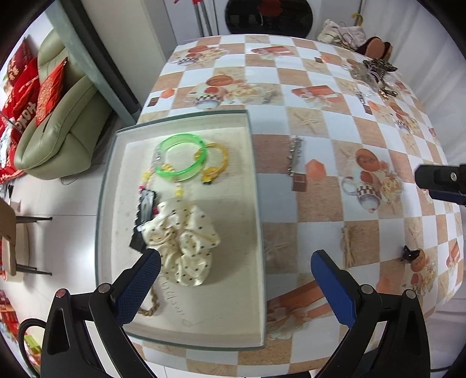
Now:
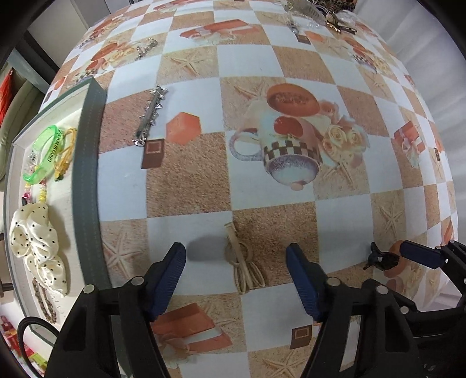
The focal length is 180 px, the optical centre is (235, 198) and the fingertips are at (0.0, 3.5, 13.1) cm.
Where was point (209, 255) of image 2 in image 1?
[331, 245]
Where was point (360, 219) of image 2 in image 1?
[398, 232]
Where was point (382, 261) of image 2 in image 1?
[410, 257]
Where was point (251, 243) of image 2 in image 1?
[352, 239]
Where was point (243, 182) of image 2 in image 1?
[348, 206]
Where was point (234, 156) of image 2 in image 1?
[343, 191]
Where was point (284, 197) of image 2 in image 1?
[365, 216]
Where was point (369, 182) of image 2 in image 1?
[403, 211]
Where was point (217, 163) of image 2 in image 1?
[336, 194]
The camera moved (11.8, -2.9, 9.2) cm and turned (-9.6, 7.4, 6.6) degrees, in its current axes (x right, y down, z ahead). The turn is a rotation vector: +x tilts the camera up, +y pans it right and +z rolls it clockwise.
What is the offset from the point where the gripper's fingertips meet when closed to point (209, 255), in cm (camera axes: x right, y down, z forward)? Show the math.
Match in image 1: (331, 245)
Lens distortion: too large to triangulate
Depth by eye ≈ 12.6 cm
Right of the camera = (x − centre x) × depth ÷ focal length = (209 − 235) × 12.6 ÷ 180 = -1.8 cm
Down from the camera = (y − centre y) × depth ÷ focal length = (255 − 198) × 12.6 ÷ 180 = 4.0 cm
Offset = (right, down, depth) − fingertips = (-1.8, 4.0, 12.6) − (0.0, 3.5, 13.1) = (-1.8, 0.5, -0.5) cm
Between the fingers? yes
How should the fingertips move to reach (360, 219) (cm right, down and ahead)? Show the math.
Match in image 1: (398, 232)
Lens distortion: too large to triangulate
Depth by eye ≈ 13.4 cm
Right of the camera ≈ 11.4 cm
Down from the camera ≈ 1.9 cm
Offset = (right, down, depth) − fingertips = (11.4, 1.9, 13.4) − (0.0, 3.5, 13.1) = (11.4, -1.6, 0.3) cm
Between the fingers? no
